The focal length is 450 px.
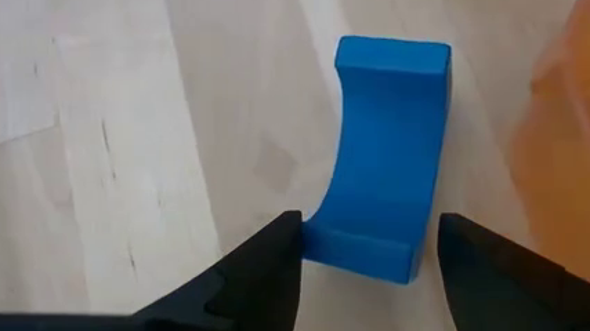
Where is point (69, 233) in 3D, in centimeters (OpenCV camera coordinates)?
(-7.1, 2.2, 14.5)

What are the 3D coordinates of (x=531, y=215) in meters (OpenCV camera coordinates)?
(0.065, 0.014, 0.121)

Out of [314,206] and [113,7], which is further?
[113,7]

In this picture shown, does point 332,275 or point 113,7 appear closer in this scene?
point 332,275

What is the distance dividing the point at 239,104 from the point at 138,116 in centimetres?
3.4

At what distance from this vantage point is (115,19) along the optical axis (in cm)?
15.4

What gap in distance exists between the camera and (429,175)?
4.32 inches

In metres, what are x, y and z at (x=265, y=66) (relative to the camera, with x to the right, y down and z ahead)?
(-0.009, -0.031, 0.142)

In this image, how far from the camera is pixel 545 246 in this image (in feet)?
0.389

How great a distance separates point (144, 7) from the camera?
0.153 metres

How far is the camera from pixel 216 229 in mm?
137

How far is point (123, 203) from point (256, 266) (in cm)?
8.3

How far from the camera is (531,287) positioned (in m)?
0.066

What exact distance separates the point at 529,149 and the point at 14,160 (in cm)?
16.2

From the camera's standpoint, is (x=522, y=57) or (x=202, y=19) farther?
(x=202, y=19)

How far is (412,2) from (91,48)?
0.108 m

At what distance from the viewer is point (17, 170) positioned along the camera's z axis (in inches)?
5.97

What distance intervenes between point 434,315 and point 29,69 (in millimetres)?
154

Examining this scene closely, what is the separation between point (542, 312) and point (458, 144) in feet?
0.241

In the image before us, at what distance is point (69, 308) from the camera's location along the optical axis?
141 mm

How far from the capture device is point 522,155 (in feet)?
0.405
